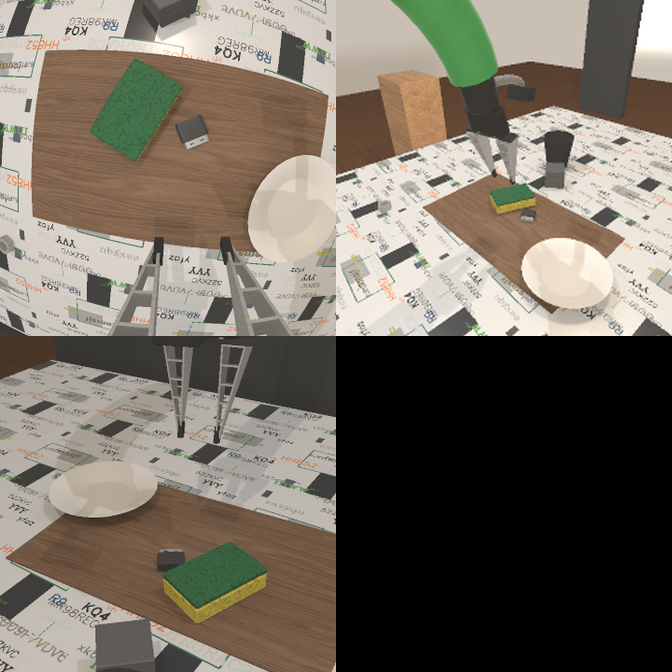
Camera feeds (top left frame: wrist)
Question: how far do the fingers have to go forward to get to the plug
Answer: Approx. 124 mm.

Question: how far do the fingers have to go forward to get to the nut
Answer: Approx. 81 mm.

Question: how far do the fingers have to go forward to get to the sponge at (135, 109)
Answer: Approx. 115 mm.

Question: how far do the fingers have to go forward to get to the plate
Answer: Approx. 107 mm.

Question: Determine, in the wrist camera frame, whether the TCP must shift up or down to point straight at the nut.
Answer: Down.

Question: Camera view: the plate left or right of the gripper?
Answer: Right.

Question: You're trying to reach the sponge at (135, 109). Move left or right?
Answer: Left.

